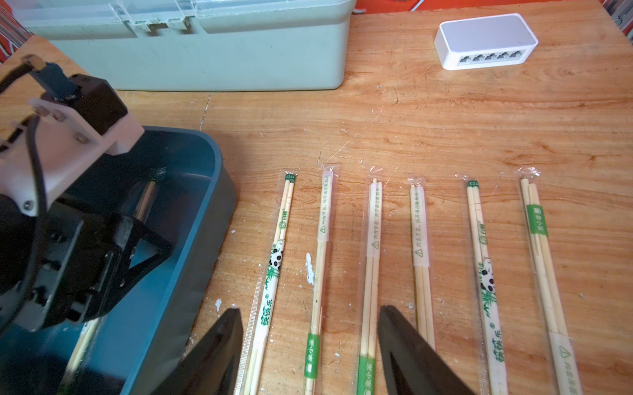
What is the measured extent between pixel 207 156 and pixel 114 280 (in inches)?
5.04

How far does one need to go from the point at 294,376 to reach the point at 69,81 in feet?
0.883

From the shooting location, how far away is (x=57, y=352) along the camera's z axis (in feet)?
0.669

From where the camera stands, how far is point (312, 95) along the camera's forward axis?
31.8 centimetres

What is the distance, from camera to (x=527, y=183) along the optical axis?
0.218m

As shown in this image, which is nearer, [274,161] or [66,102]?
[66,102]

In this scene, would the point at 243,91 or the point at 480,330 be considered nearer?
the point at 480,330

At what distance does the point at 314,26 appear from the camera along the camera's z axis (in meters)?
0.234

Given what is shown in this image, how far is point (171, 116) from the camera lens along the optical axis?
0.339 meters

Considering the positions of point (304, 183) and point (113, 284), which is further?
point (304, 183)

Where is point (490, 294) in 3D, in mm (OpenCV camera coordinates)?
(148, 78, 182)

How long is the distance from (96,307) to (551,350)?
33.9cm

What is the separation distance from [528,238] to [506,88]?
18.6 cm

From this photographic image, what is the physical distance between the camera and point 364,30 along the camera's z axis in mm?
370

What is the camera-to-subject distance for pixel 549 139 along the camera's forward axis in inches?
9.47

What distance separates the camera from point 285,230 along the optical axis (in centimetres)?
23.0

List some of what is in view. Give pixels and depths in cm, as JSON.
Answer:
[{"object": "white network switch", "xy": [486, 41], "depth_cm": 28.8}]

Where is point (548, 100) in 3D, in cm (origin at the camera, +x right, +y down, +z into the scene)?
(28.3, -10.2, 26.3)
